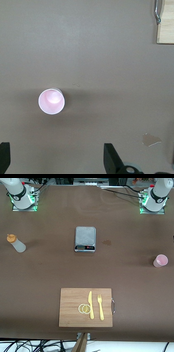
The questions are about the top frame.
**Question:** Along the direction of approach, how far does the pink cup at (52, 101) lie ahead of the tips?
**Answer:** 15.0 inches

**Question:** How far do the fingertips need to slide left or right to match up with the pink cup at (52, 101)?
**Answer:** left 1.7 inches

